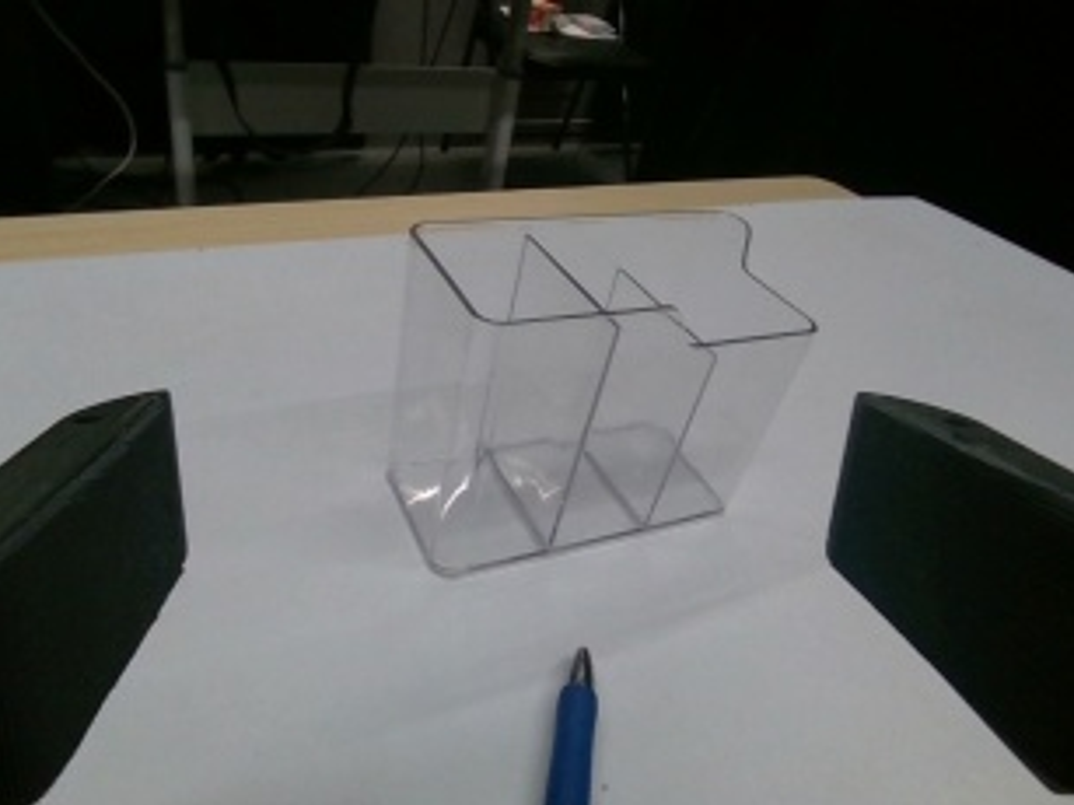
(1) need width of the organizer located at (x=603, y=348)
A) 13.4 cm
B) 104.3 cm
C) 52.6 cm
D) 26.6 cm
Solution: A) 13.4 cm
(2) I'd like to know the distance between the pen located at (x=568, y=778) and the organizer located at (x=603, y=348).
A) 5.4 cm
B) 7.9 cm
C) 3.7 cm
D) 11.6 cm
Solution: D) 11.6 cm
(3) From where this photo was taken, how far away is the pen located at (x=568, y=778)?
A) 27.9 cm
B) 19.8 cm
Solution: B) 19.8 cm
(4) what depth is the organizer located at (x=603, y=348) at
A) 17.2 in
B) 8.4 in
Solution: B) 8.4 in
